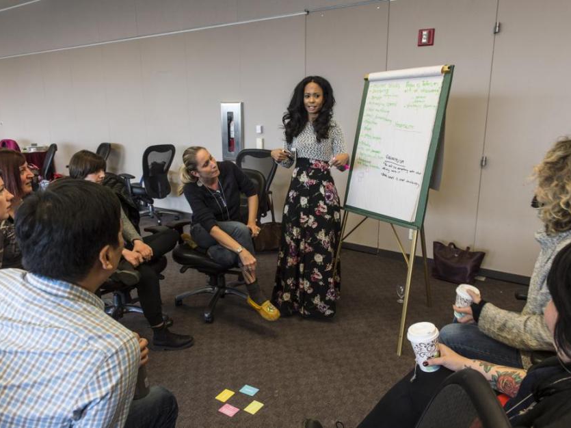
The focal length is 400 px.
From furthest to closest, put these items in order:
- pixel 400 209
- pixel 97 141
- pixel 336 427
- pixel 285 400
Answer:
pixel 97 141, pixel 400 209, pixel 285 400, pixel 336 427

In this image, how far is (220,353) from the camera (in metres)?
2.27

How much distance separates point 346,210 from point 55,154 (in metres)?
5.81

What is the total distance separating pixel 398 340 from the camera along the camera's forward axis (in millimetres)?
2335

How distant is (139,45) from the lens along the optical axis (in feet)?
16.8

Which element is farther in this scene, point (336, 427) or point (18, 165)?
point (18, 165)

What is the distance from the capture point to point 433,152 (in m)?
2.15

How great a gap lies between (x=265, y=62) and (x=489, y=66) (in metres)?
2.17

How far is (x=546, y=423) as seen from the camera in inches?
23.2

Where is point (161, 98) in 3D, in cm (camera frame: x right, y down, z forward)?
(-159, -148, 512)

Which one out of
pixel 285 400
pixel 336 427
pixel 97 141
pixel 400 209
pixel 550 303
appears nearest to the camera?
pixel 550 303

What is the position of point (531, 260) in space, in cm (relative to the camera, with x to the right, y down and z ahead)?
(193, 37, 304)

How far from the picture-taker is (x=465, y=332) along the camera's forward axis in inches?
57.2

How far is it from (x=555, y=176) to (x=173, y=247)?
6.76 feet

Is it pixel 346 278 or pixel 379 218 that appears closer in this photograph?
pixel 379 218

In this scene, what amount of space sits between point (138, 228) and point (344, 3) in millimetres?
2651

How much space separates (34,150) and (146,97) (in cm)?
223

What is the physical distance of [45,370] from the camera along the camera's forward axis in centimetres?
76

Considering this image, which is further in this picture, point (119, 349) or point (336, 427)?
point (336, 427)

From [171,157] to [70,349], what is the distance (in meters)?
4.25

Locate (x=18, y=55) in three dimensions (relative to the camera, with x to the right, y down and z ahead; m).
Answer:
(-4.41, -2.61, 6.67)

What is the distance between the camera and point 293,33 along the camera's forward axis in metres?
3.90

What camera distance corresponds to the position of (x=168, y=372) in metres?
2.12
